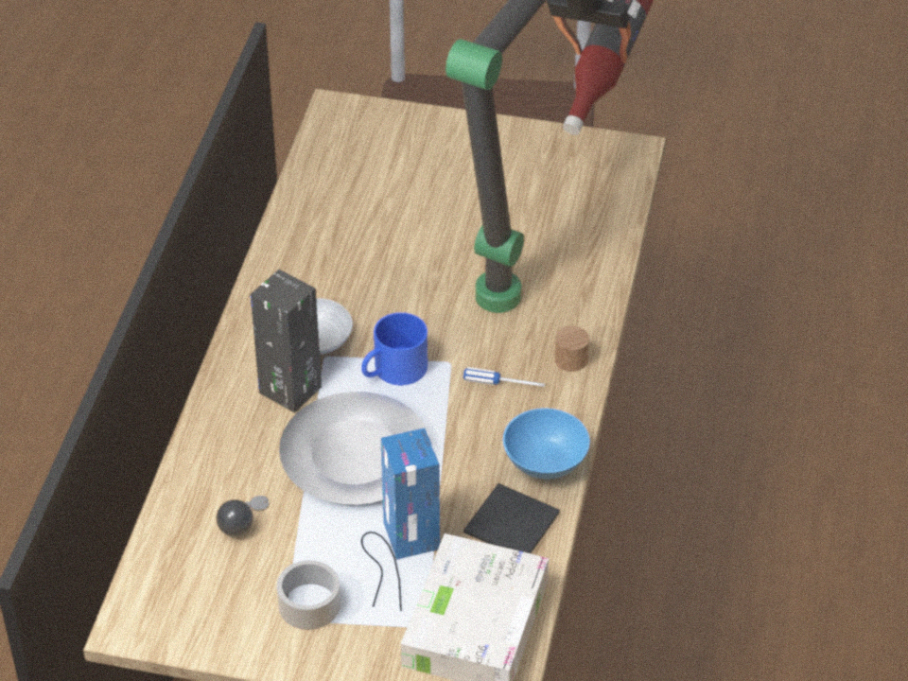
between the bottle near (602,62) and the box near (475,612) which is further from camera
The bottle.

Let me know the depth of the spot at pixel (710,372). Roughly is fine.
Roughly 4.6m.

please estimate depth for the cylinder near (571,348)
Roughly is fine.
Roughly 3.5m.

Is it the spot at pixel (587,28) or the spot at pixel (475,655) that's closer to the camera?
The spot at pixel (475,655).

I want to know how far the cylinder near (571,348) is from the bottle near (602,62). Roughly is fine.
Roughly 0.5m.

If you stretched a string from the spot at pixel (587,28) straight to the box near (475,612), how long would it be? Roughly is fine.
Roughly 1.7m.

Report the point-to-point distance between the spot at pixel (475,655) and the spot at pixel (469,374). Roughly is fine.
Roughly 0.6m.

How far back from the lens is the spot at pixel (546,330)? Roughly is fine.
Roughly 3.6m.

